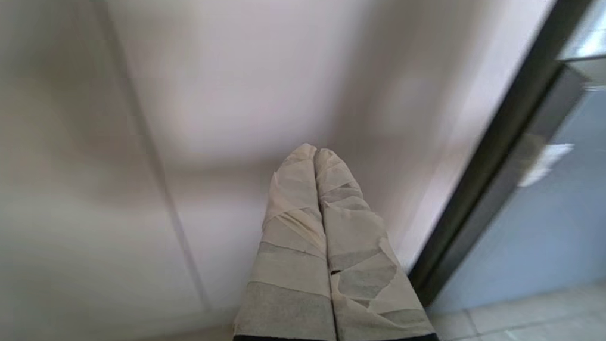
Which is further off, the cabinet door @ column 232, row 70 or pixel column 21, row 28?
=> The cabinet door @ column 232, row 70
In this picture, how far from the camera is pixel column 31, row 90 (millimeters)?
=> 402 millimeters
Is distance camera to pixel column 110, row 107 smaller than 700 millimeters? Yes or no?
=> Yes
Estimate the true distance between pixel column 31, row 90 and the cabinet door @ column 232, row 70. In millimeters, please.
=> 219 millimeters
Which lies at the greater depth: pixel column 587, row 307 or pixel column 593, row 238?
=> Pixel column 587, row 307
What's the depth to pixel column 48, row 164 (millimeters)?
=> 481 millimeters
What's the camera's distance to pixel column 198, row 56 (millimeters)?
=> 427 millimeters
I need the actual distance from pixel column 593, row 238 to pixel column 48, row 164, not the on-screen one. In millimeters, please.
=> 1099 millimeters
